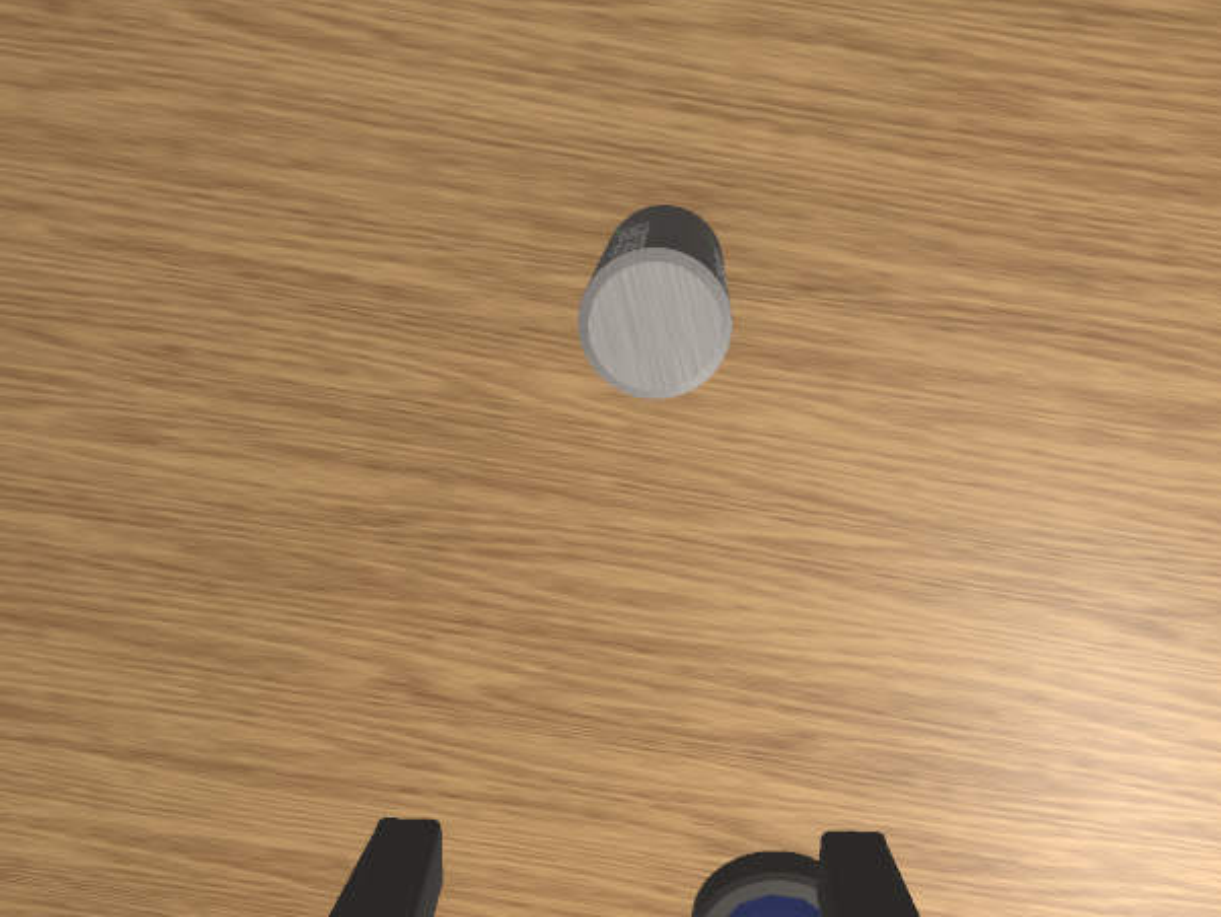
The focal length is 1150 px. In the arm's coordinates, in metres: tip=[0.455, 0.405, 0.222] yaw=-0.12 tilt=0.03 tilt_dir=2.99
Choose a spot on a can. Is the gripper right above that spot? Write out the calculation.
Can: pixel (658, 305)
Where the gripper would land: (672, 340)
Offset right in the picture ≈ -0.005 m
Offset up in the picture ≈ 0.011 m
Picture right, in the arm's axes = (cos(yaw), sin(yaw)) = (cos(-0.12), sin(-0.12)) = (0.993, -0.120)
Picture up, in the arm's axes = (-sin(yaw), cos(yaw)) = (0.120, 0.993)
Move = offset right × picture right + offset up × picture up = -0.005 × (0.993, -0.120) + 0.011 × (0.120, 0.993) = (-0.004, 0.012) m
Target = tip + move = (0.455, 0.405) + (-0.004, 0.012) = (0.451, 0.417) m
Length of the move = √((-0.004)² + 0.012²) = 0.013 m
Lined up (within 0.02 m)? 0.013 < 0.02, so yes
